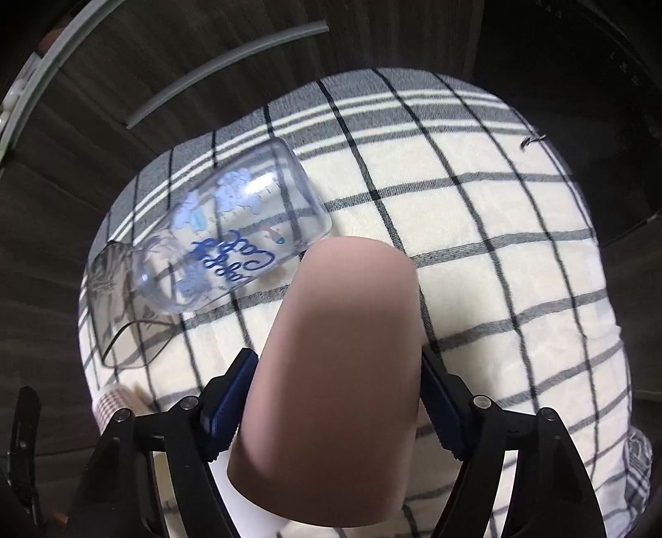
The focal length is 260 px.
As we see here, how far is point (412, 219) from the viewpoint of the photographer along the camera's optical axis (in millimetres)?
161

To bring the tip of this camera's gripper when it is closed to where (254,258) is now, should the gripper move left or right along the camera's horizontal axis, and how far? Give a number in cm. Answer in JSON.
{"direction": "left", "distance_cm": 4.1}

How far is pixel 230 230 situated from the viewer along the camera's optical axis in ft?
0.366

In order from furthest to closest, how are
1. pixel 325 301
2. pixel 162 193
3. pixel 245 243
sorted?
pixel 162 193, pixel 245 243, pixel 325 301

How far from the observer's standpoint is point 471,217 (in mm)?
154

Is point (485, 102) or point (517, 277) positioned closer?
point (517, 277)

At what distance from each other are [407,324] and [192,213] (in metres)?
0.114

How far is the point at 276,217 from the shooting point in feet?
0.375

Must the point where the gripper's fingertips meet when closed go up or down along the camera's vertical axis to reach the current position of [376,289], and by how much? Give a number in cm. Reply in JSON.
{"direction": "up", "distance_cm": 3.5}

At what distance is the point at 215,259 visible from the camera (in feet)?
0.386

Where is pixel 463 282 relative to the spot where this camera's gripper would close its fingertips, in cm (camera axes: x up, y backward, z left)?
(3.9, -1.8, -8.0)

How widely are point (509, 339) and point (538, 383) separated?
0.042m

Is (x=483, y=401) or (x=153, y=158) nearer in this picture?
(x=483, y=401)

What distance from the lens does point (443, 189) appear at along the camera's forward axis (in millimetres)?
161

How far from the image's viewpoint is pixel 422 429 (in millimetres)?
134

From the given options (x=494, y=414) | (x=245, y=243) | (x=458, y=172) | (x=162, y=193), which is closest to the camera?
(x=494, y=414)

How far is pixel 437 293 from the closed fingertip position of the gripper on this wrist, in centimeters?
7.3

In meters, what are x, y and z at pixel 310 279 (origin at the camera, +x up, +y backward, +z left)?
(0.003, -0.104, 0.010)

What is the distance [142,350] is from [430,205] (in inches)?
10.60

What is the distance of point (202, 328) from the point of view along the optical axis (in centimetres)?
17.4

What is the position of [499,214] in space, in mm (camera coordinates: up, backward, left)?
(51, -150, -118)

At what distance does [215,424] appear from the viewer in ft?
0.218

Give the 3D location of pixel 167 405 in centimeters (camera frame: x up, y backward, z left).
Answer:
(-10.2, -16.5, 14.2)

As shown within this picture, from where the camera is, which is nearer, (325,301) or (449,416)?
(449,416)

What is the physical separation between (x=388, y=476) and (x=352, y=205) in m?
0.159

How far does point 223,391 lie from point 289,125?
0.219 metres
